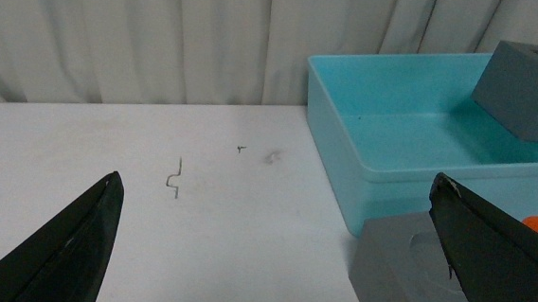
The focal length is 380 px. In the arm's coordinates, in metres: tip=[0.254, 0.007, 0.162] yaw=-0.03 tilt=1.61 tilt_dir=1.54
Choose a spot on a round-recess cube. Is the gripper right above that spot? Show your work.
Round-recess cube: at (401, 271)
Spot straight below the gripper: below the picture
Gap right in the picture ≈ 0.117 m
Gap up in the picture ≈ 0.101 m
Picture right, in the arm's axes = (cos(yaw), sin(yaw)) = (cos(-0.03), sin(-0.03)) = (1.000, -0.030)
Picture up, in the arm's axes = (-sin(yaw), cos(yaw)) = (0.030, 1.000)
Move = gap right * picture right + gap up * picture up = 0.117 * (1.000, -0.030) + 0.101 * (0.030, 1.000) = (0.120, 0.097) m
Goal = tip + move = (0.254, 0.007) + (0.120, 0.097) = (0.374, 0.104) m
Distance to move = sqrt(0.120^2 + 0.097^2) = 0.154 m
Lined up (within 0.02 m)? 0.154 >= 0.02, so no
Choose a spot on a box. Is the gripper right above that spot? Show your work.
Box: at (340, 150)
Spot straight below the gripper: below the picture
Gap right in the picture ≈ 0.111 m
Gap up in the picture ≈ 0.250 m
Picture right, in the arm's axes = (cos(yaw), sin(yaw)) = (cos(-0.03), sin(-0.03)) = (1.000, -0.030)
Picture up, in the arm's axes = (-sin(yaw), cos(yaw)) = (0.030, 1.000)
Move = gap right * picture right + gap up * picture up = 0.111 * (1.000, -0.030) + 0.250 * (0.030, 1.000) = (0.118, 0.247) m
Goal = tip + move = (0.254, 0.007) + (0.118, 0.247) = (0.372, 0.254) m
Distance to move = sqrt(0.118^2 + 0.247^2) = 0.274 m
Lined up (within 0.02 m)? 0.274 >= 0.02, so no
